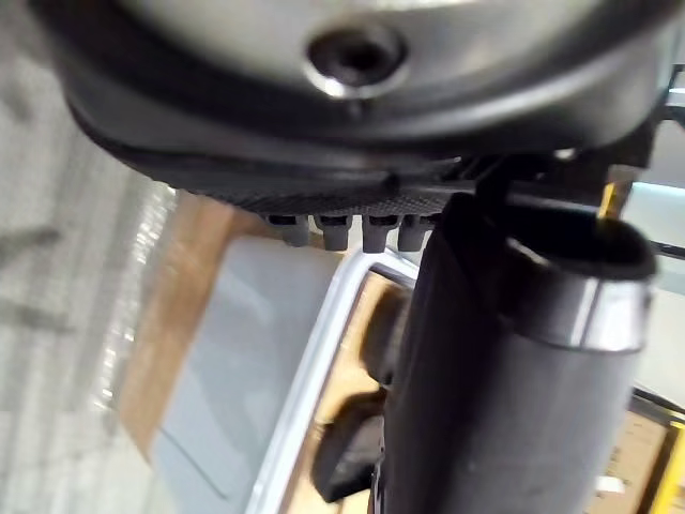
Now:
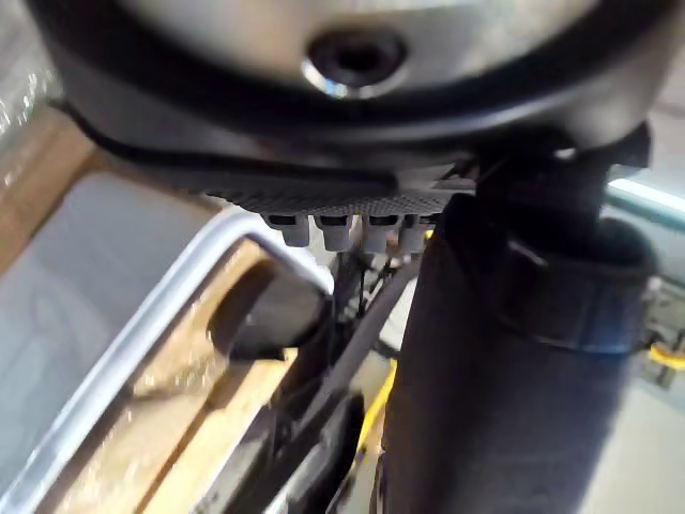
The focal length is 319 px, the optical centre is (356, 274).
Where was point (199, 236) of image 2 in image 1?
[339, 281]
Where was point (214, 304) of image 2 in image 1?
[360, 337]
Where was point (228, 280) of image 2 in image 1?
[365, 313]
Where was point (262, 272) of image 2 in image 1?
[392, 301]
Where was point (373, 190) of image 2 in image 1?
on the gripper
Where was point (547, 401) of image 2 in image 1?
on the gripper
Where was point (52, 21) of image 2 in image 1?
on the gripper
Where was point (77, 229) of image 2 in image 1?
[242, 289]
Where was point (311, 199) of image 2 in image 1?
on the gripper
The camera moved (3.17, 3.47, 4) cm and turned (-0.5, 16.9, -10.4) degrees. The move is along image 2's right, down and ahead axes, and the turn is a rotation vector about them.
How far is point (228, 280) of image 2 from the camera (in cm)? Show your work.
Same point in image 1: (365, 313)
Lens distortion: small
With the camera's turn undone = (365, 313) rotated by (0.5, -16.9, 10.4) degrees = (262, 304)
Shift in x = 262 - 228 = 34 px
Pixels from centre = 262 - 356 = -94 px
Depth = (focal length * move right - pixels from centre * move ahead) / shift = (319 * 3.17 - (-94) * 4) / 34 = (1011.23 - (-376)) / 34 = 1387.23 / 34 = 40.8 cm
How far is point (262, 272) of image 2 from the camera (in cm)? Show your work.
Same point in image 1: (392, 301)
Lens distortion: small
With the camera's turn undone = (392, 301) rotated by (0.5, -16.9, 10.4) degrees = (292, 296)
Shift in x = 292 - 262 = 30 px
Pixels from centre = 292 - 356 = -64 px
Depth = (focal length * move right - pixels from centre * move ahead) / shift = (319 * 3.17 - (-64) * 4) / 30 = (1011.23 - (-256)) / 30 = 1267.23 / 30 = 42.2 cm
